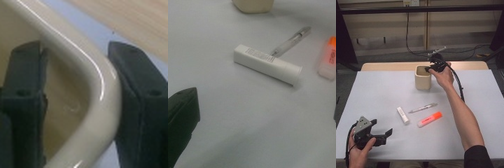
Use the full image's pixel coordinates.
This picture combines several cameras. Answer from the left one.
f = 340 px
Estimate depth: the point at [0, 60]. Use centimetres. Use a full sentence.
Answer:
In camera coordinates, the point at [0, 60] has a depth of 12.2 cm.
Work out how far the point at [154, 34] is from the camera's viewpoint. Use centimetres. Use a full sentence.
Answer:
In camera coordinates, the point at [154, 34] has a depth of 24.5 cm.
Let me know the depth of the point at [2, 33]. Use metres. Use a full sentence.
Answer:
In this image, the depth of the point at [2, 33] is roughly 0.098 m.
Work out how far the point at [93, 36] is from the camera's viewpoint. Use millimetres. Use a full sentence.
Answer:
The z-distance from the camera to the point at [93, 36] is 213 mm.
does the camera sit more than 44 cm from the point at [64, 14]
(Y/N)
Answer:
N
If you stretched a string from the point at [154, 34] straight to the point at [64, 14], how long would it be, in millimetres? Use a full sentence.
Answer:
In the real scene, the point at [154, 34] and the point at [64, 14] are separated by 70 mm, point to point.
